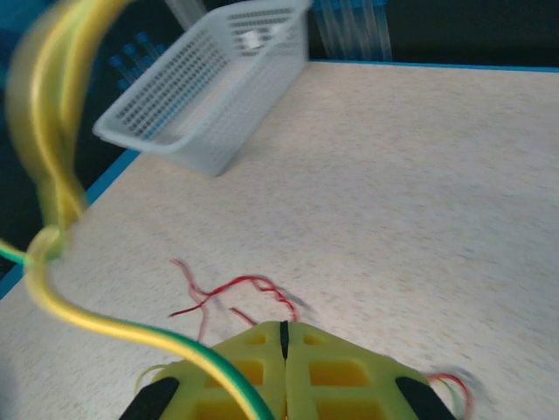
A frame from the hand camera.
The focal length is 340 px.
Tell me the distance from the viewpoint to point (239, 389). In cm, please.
6.0 cm
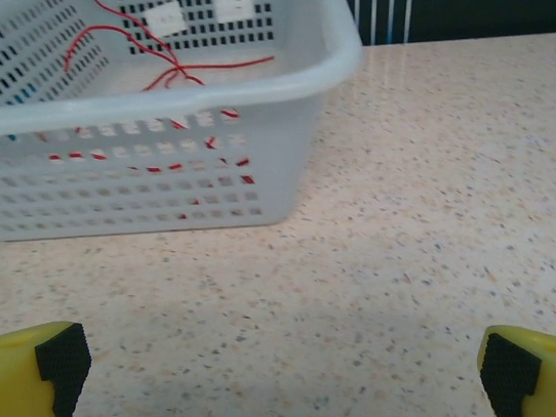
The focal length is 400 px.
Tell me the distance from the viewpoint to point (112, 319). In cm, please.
20.0 cm
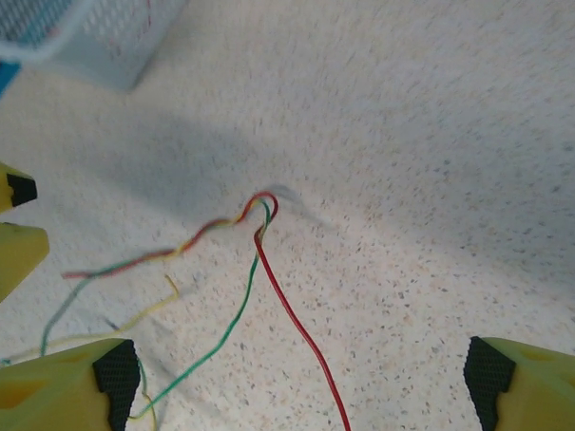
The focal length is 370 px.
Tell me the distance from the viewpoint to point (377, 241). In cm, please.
27.2 cm
